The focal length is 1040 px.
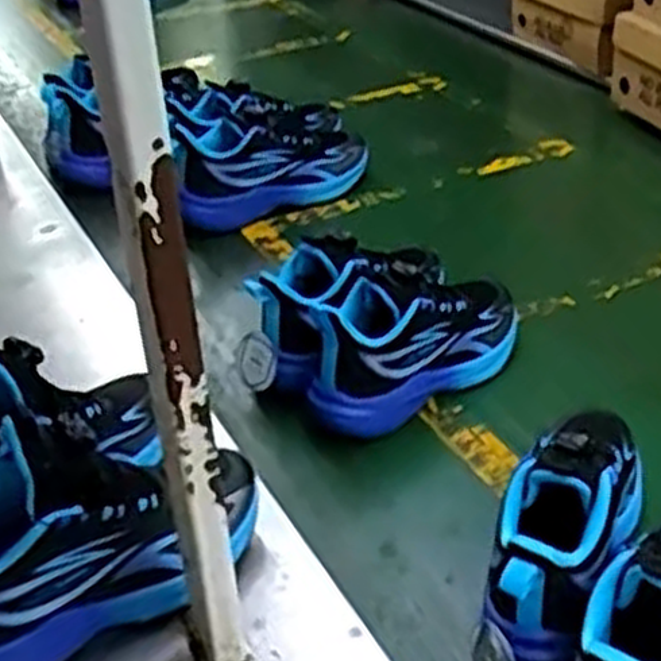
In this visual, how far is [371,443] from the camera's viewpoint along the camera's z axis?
0.845 meters

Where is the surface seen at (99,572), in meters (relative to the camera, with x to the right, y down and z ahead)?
(-0.138, 0.144, 0.639)

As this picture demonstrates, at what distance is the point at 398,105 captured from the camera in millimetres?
1467

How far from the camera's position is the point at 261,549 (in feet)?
2.349

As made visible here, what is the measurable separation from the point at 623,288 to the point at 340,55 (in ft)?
2.682

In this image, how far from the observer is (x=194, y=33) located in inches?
77.46

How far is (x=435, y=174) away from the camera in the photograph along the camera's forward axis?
1261 mm

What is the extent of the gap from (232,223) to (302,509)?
1.430 feet

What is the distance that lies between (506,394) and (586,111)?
29.17 inches

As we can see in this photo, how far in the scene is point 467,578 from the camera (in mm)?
706

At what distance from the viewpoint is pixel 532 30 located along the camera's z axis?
1.585 metres

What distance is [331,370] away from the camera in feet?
2.688

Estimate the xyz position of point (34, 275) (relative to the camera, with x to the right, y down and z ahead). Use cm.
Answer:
(-29.8, -5.6, 107.1)

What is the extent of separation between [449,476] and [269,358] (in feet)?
0.605

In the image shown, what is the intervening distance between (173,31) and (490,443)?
1.383m

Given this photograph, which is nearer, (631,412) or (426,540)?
(426,540)

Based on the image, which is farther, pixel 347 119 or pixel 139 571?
pixel 347 119

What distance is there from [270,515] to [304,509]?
7.1 centimetres

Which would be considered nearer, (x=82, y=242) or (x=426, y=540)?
(x=426, y=540)

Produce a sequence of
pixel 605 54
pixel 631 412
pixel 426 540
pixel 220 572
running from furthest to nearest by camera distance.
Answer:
pixel 605 54, pixel 631 412, pixel 426 540, pixel 220 572

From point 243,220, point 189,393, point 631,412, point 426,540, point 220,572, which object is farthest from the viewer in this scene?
point 243,220

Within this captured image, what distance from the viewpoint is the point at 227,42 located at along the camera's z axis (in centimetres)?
196.6

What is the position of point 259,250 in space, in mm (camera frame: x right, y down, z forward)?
(-76, -88, 1131)
